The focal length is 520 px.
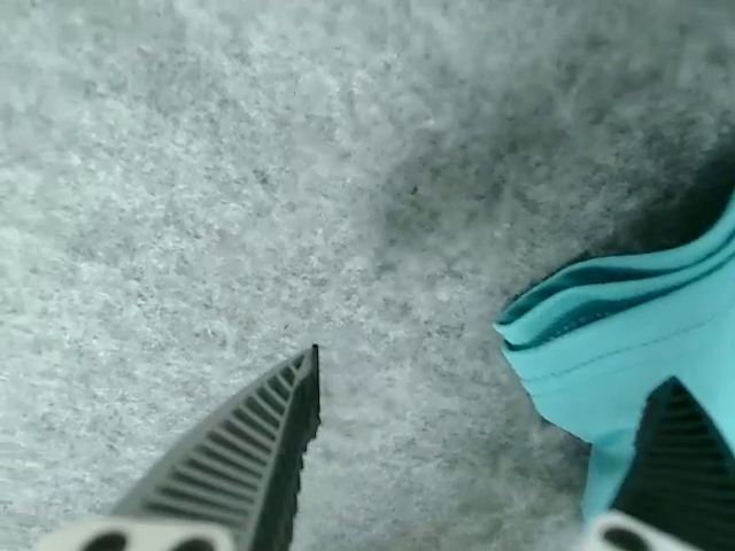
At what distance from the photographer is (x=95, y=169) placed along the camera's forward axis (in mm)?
129

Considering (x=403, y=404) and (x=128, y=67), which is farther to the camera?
(x=403, y=404)

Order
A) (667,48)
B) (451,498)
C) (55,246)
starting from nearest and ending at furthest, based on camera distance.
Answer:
(667,48) → (55,246) → (451,498)

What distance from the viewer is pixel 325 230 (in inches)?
5.39

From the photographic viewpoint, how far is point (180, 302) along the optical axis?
0.155m

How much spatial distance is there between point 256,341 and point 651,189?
0.116 meters

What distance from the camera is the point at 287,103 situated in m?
0.115

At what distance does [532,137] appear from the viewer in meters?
0.117

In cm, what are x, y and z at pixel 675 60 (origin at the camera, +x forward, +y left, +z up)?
(10.7, -6.5, 4.3)

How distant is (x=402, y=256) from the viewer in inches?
5.55

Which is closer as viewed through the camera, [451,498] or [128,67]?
[128,67]

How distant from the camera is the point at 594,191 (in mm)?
125

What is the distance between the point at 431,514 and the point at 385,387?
79mm

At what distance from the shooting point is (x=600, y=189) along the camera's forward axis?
12.5 cm

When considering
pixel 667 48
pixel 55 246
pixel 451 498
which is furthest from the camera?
pixel 451 498

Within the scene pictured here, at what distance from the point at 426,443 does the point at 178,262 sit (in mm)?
111

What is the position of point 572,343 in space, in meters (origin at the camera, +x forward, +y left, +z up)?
(0.144, -0.060, -0.020)

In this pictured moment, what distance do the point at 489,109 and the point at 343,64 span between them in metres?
0.033

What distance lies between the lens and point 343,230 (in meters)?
0.136

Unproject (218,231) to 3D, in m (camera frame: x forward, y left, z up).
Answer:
(0.139, 0.037, 0.011)

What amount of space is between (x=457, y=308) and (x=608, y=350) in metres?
0.042

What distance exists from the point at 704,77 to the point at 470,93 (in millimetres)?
49

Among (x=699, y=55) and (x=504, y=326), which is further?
(x=504, y=326)
